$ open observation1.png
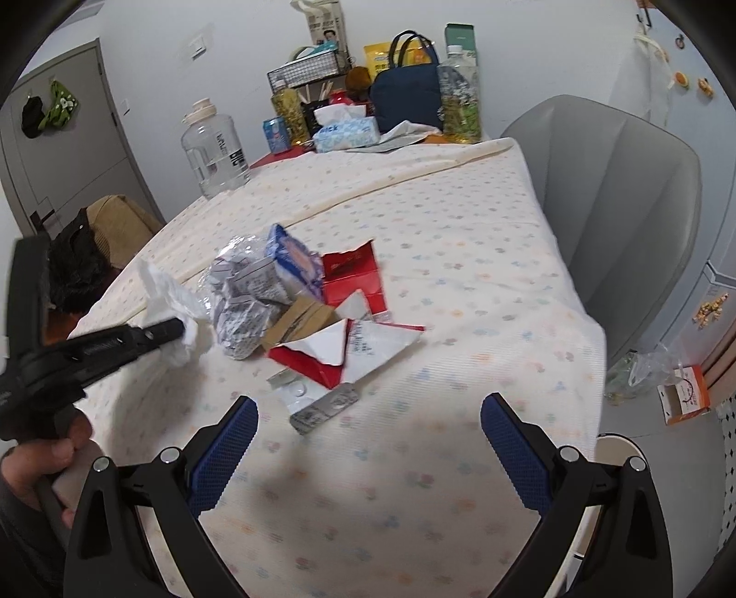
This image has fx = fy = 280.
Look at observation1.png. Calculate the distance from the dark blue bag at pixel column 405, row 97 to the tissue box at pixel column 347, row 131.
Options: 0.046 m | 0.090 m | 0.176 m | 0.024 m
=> 0.176 m
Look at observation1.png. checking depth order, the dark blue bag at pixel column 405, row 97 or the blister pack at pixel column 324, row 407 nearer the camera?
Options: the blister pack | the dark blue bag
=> the blister pack
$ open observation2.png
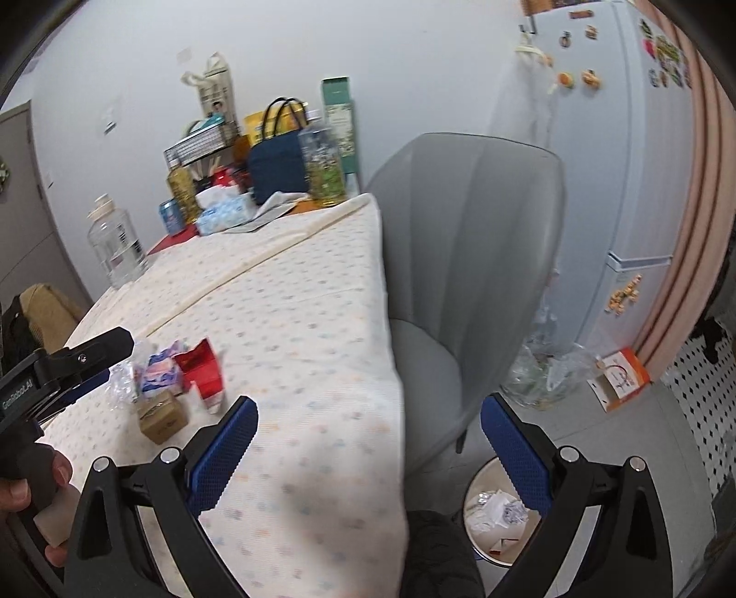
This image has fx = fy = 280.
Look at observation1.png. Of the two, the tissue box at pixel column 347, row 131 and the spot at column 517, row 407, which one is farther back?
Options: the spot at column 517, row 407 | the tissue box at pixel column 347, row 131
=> the tissue box at pixel column 347, row 131
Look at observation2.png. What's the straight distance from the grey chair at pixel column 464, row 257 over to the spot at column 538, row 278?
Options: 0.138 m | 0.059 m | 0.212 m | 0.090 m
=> 0.212 m
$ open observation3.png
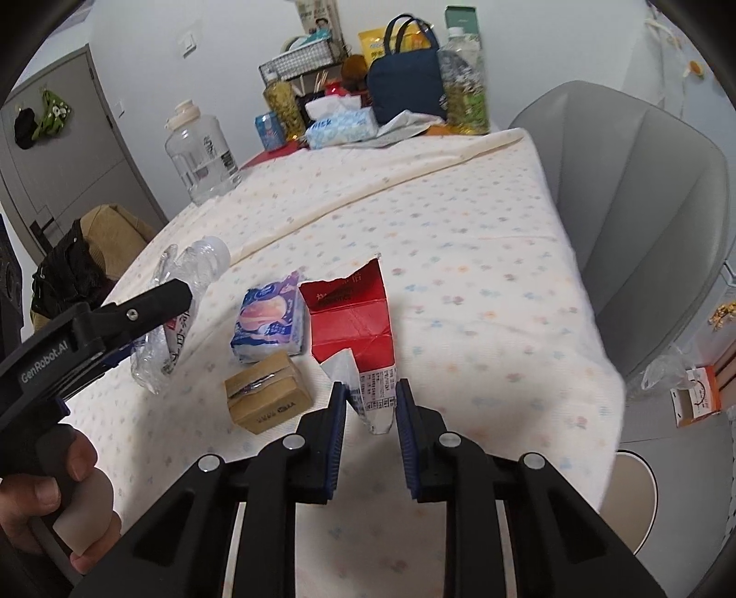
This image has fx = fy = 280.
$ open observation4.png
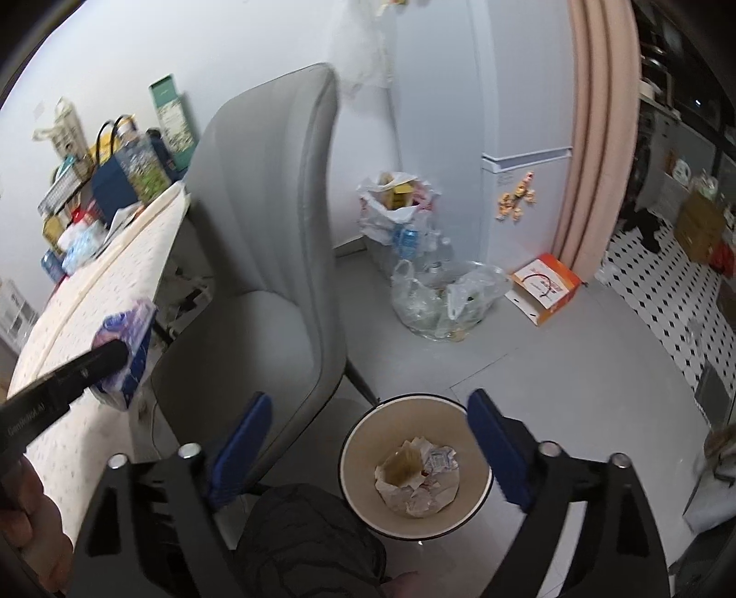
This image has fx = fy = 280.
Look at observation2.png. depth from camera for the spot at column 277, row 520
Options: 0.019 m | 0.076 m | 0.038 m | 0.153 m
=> 0.153 m
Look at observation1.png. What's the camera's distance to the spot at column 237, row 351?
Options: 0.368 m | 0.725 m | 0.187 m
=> 0.187 m
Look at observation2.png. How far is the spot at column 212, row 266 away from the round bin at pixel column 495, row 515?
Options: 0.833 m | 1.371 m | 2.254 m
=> 0.833 m
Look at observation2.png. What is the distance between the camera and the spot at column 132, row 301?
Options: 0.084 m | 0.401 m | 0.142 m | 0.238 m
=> 0.401 m
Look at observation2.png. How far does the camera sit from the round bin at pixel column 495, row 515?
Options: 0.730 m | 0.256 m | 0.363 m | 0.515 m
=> 0.515 m
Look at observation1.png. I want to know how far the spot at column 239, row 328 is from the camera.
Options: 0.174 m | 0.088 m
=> 0.174 m
